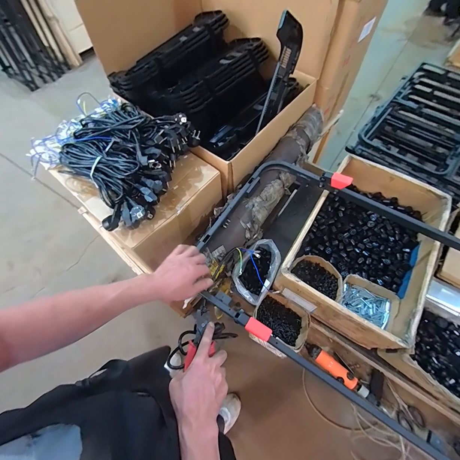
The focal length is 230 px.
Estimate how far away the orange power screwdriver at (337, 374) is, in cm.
68.8
